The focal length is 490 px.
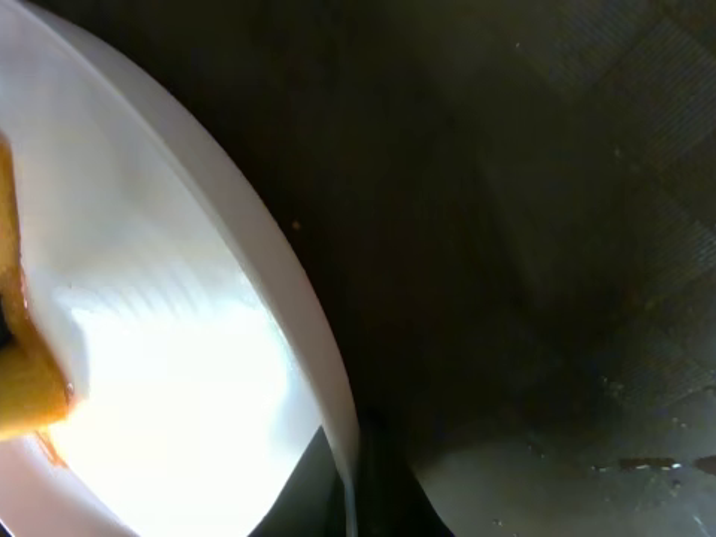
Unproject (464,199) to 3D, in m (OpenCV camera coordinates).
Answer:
(0.016, -0.010, 0.071)

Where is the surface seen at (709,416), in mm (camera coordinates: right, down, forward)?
(48, 20, 65)

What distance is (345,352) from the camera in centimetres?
9.3

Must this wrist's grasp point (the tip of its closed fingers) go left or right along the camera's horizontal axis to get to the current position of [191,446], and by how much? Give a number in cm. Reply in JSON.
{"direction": "left", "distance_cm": 4.3}

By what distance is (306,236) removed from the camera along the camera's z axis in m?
0.087

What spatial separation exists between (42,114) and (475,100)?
0.094m

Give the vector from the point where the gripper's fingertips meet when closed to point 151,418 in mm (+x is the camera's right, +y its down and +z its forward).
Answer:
(-56, 7, 37)

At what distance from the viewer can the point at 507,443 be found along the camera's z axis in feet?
0.270

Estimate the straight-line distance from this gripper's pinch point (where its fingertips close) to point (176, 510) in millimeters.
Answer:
83

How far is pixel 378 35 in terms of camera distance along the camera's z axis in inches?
2.69

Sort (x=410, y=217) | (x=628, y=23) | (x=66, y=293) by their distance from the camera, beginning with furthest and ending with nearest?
(x=66, y=293), (x=410, y=217), (x=628, y=23)

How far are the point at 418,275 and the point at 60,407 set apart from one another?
0.133m

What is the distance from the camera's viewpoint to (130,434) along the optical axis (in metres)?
0.141

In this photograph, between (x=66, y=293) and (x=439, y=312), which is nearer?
(x=439, y=312)

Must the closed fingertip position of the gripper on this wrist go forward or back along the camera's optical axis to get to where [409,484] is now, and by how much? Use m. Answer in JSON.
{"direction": "back", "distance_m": 0.028}

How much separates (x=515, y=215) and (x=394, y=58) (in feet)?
0.092

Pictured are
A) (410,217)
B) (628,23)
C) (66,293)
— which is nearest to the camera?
(628,23)

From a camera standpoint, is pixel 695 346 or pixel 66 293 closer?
pixel 695 346

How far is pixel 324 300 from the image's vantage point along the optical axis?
90 millimetres

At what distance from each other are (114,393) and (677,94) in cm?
14.5

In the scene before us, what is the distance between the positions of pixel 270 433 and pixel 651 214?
8.5 cm

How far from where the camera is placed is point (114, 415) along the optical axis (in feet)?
0.466

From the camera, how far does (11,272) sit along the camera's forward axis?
5.29 inches

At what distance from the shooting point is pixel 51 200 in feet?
0.377

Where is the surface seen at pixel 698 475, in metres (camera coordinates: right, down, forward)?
(0.048, 0.029, 0.069)

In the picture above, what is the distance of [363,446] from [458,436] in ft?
0.058

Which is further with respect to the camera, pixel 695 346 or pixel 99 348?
pixel 99 348
